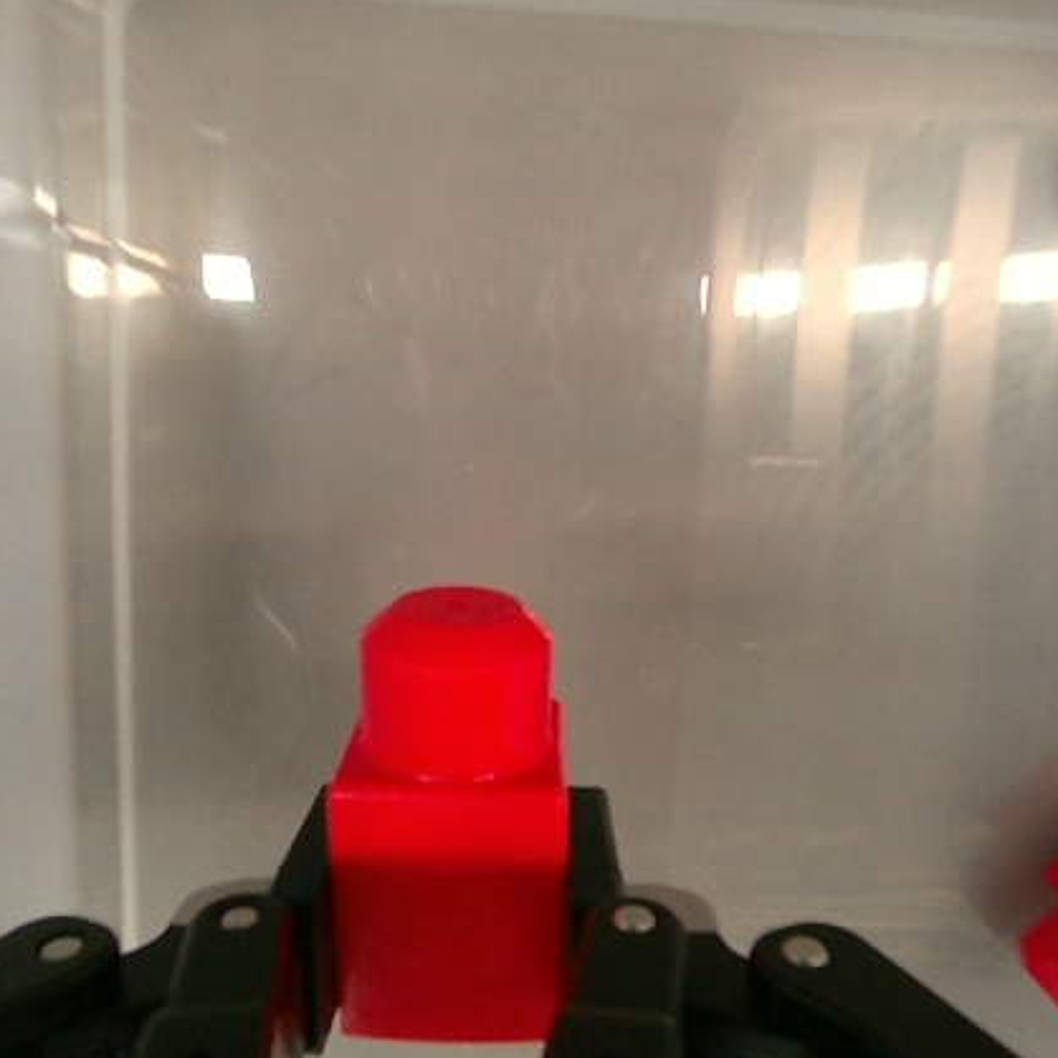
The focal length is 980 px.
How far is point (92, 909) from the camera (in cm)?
24.6
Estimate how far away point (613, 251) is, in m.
0.222
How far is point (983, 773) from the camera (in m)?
0.252
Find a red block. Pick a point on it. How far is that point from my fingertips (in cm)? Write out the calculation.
Where the fingertips would meet: at (460, 883), depth ≈ 16.4 cm
Red block: at (449, 798), depth ≈ 12.7 cm
Forward = object depth - fingertip depth = 12.7 - 16.4 = -3.7 cm
Right of the fingertips ≈ 0.1 cm
Down from the fingertips ≈ -2.5 cm
Straight-line distance = √(forward² + right² + down²) = √((-3.7)² + 0.1² + (-2.5)²) = 4.5 cm
